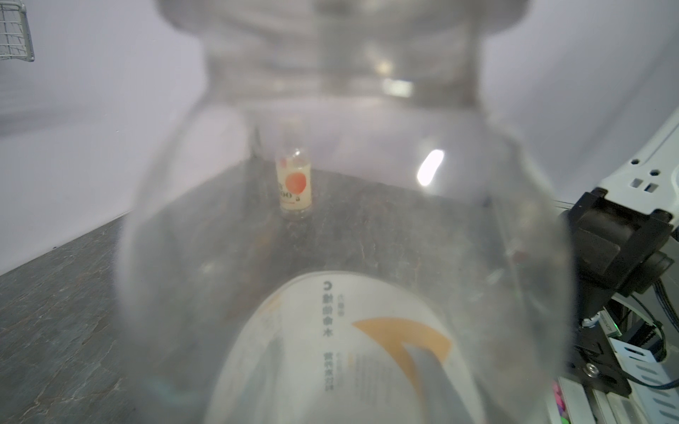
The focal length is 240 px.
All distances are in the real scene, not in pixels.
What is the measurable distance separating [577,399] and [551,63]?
1.707ft

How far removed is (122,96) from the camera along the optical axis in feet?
1.563

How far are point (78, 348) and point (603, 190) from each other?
1.928ft

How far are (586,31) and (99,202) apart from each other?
37.96 inches

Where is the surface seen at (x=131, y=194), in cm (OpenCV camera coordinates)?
(-46.0, -3.0, 51.8)

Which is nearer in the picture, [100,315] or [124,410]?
[124,410]

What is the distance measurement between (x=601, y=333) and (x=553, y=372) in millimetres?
87

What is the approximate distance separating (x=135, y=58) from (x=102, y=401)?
56.0 cm

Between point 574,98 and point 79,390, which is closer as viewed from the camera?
point 79,390

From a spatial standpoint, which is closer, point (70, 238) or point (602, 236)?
point (602, 236)

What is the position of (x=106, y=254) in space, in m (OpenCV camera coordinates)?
(-0.385, 0.070, 0.388)

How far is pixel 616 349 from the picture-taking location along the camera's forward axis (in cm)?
27.7

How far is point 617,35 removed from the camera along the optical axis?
1.384 feet

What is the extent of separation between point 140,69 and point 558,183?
0.951m

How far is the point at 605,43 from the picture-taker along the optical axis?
0.429m

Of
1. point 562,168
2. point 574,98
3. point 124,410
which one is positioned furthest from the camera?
point 562,168

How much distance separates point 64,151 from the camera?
1.368 feet

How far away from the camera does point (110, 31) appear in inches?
17.45

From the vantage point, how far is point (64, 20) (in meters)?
0.391

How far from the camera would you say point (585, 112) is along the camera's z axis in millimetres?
482

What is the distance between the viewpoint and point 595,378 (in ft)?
0.818

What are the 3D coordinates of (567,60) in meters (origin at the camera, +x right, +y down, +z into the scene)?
(0.426, -0.263, 0.451)

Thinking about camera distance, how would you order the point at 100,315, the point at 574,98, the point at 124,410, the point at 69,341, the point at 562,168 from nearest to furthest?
the point at 124,410, the point at 69,341, the point at 100,315, the point at 574,98, the point at 562,168
